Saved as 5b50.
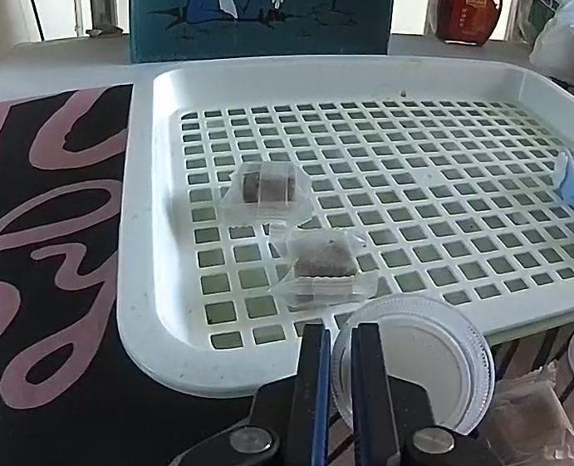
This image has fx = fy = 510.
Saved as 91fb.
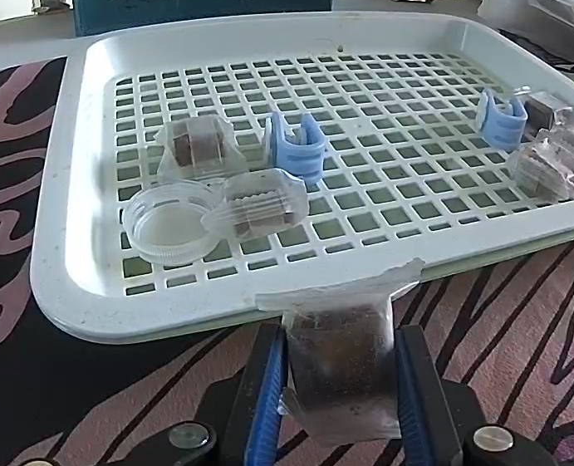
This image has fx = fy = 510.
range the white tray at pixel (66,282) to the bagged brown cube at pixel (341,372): 92 mm
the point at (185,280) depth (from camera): 189 mm
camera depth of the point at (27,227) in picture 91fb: 220 mm
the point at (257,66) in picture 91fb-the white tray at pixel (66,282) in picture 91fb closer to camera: the white tray at pixel (66,282) in picture 91fb
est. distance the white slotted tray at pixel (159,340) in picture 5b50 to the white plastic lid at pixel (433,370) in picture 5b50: 80 mm
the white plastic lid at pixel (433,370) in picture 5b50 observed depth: 125 mm
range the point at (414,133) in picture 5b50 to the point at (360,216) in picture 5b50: 103 mm
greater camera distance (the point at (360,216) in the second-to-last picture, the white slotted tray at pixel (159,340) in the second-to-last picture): the point at (360,216) in the second-to-last picture
